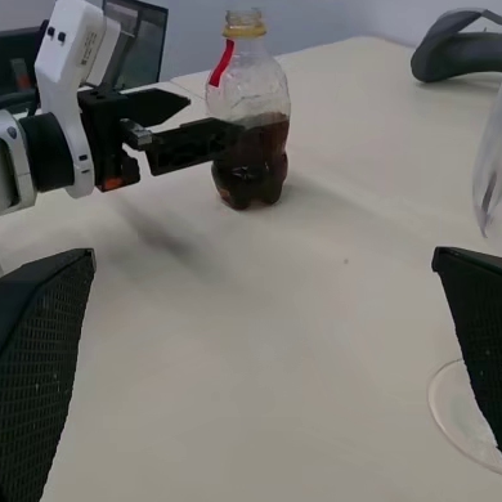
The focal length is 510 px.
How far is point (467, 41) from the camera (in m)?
0.532
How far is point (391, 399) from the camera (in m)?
0.247
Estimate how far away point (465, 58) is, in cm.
54.0
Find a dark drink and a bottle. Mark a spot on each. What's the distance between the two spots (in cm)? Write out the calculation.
Dark drink: at (250, 174), depth ≈ 38.8 cm
Bottle: at (247, 88), depth ≈ 36.4 cm
Offset across the image ≈ 6.1 cm
Depth offset = 38.8 - 36.4 = 2.4 cm
Total distance = sqrt(offset across the image^2 + depth offset^2) = sqrt(6.1^2 + 2.4^2) = 6.6 cm
